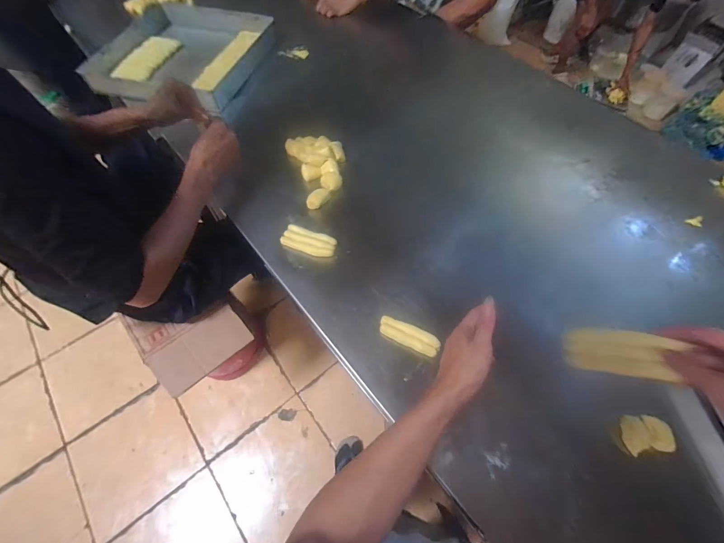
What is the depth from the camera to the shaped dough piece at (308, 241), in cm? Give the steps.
Edges: (281, 235), (335, 251)
True size parallel to the image plane ≈ 11.5 cm
Size in the image = √((335 - 281)² + (251 - 235)²) = 56 px
Focal length ≈ 310 px
Distance from the camera = focal length · true size / size in the image = 310 · 11.5 / 56 = 63.7 cm
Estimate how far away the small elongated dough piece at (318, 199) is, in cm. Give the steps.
Edges: (308, 208), (328, 189)
True size parallel to the image plane ≈ 6.1 cm
Size in the image = √((328 - 308)² + (208 - 189)²) = 28 px
Distance from the camera = focal length · true size / size in the image = 310 · 6.1 / 28 = 67.5 cm
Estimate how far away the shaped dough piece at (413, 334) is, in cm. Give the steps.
Edges: (379, 322), (439, 350)
True size parallel to the image plane ≈ 11.4 cm
Size in the image = √((439 - 379)² + (350 - 322)²) = 66 px
Distance from the camera = focal length · true size / size in the image = 310 · 11.4 / 66 = 53.5 cm
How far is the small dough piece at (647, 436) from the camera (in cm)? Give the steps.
Edges: (619, 436), (674, 436)
True size parallel to the image plane ≈ 8.2 cm
Size in the image = 674 - 619 = 55 px
Distance from the camera = focal length · true size / size in the image = 310 · 8.2 / 55 = 46.2 cm
